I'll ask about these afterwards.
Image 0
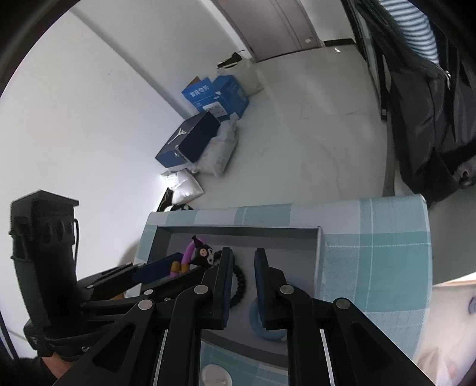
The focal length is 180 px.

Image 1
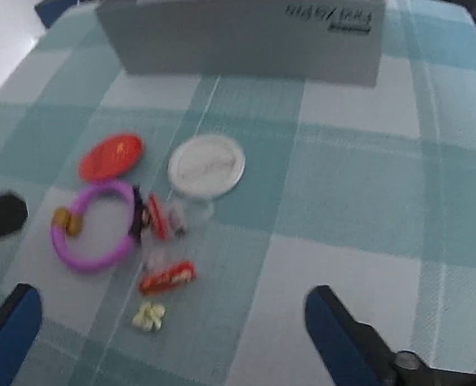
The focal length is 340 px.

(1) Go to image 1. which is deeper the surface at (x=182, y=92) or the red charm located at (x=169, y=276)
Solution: the surface at (x=182, y=92)
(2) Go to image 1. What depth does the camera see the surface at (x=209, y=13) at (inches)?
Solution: 7.2 inches
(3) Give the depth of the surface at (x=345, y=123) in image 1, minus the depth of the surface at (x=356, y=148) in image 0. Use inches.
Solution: -17.9 inches
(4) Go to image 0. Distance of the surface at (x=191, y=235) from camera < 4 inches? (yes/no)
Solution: no
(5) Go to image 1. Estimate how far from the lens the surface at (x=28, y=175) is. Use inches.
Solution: 8.1 inches
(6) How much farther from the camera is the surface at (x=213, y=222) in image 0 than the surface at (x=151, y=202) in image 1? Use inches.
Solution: 3.3 inches
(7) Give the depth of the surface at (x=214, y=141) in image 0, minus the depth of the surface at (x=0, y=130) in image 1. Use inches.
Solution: 28.1 inches
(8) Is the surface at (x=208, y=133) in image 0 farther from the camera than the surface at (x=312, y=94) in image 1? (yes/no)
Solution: yes
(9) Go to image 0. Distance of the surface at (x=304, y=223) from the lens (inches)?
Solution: 7.1 inches
